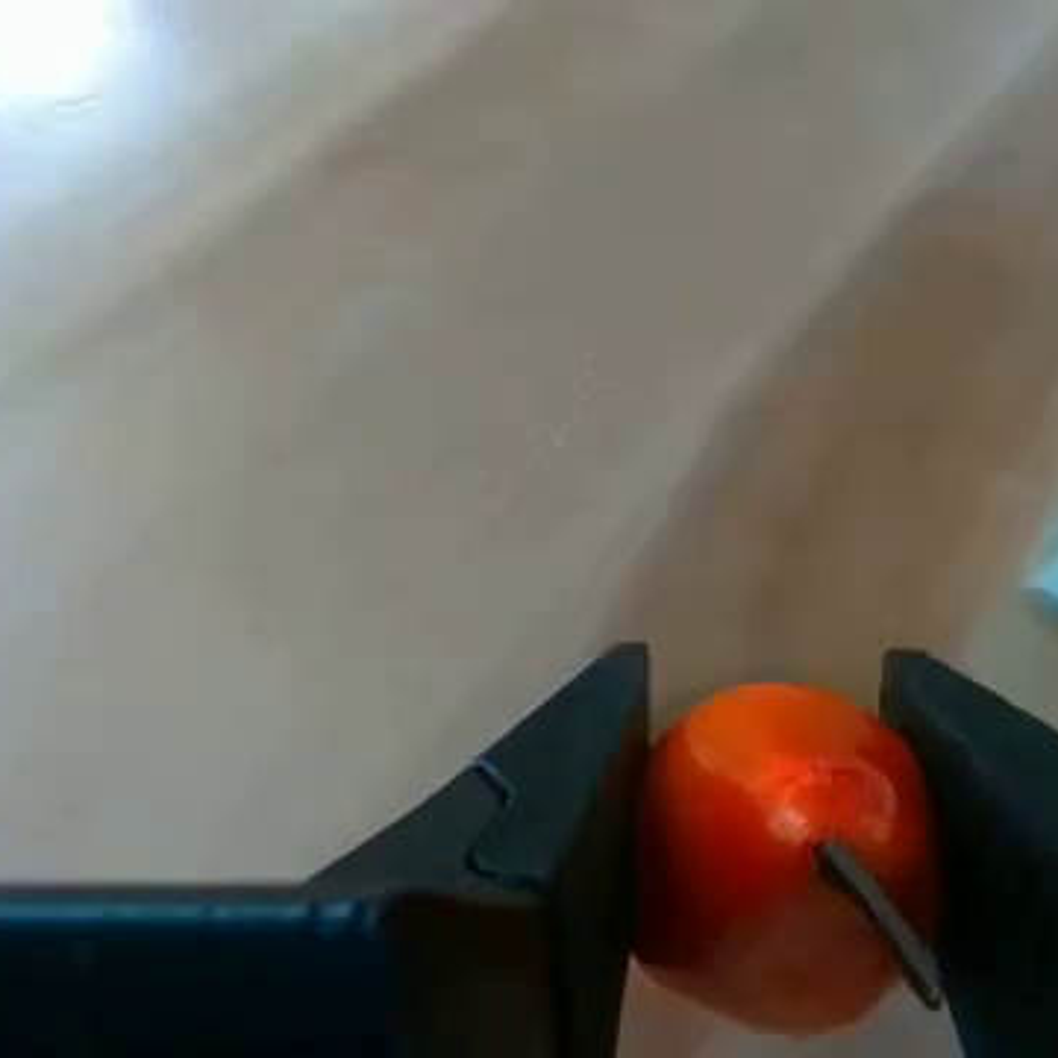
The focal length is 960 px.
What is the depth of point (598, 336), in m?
0.131
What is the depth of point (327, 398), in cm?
12.1
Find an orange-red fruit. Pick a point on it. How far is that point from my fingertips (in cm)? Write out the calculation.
Where the fingertips would meet: at (761, 703), depth: about 11.0 cm
Orange-red fruit: at (780, 768), depth: about 7.9 cm
Forward = object depth - fingertip depth = 7.9 - 11.0 = -3.1 cm
Right of the fingertips: about -0.1 cm
Down from the fingertips: about 0.0 cm
Distance = sqrt(forward^2 + right^2 + down^2) = sqrt((-3.1)^2 + (-0.1)^2 + 0.0^2) = 3.1 cm
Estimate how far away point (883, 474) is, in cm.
12.9
